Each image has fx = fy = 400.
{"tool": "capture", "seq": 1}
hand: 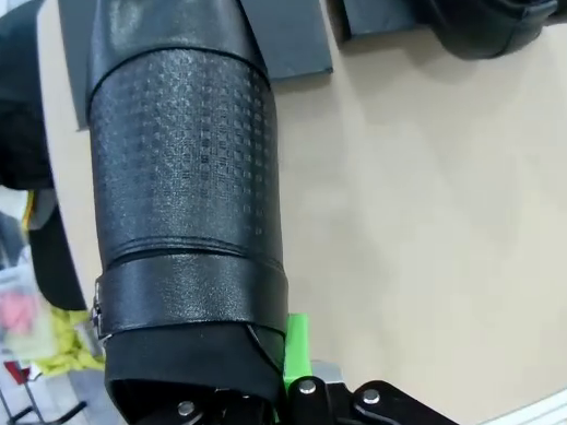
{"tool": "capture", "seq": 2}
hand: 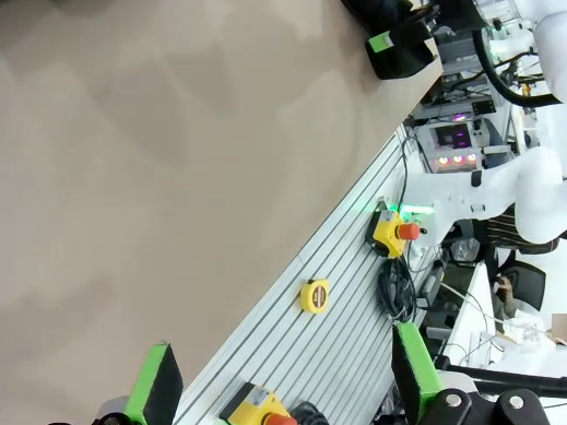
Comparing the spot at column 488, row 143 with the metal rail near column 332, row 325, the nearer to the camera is the metal rail near column 332, row 325.
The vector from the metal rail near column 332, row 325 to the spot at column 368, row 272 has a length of 16.1 cm.
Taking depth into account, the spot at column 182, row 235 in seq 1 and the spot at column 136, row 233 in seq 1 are 1.5 cm apart.
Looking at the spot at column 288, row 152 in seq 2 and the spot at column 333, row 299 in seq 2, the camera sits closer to the spot at column 288, row 152 in seq 2.
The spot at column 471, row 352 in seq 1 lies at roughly 33.0 cm from the camera.
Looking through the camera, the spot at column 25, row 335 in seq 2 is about 24.4 cm away.
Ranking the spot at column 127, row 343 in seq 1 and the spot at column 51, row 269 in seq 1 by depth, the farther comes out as the spot at column 51, row 269 in seq 1.
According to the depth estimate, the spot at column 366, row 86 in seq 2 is 61.3 cm from the camera.
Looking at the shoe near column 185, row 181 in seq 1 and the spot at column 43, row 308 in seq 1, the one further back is the spot at column 43, row 308 in seq 1.
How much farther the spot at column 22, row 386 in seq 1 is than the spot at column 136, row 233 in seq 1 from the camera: 119.3 cm.
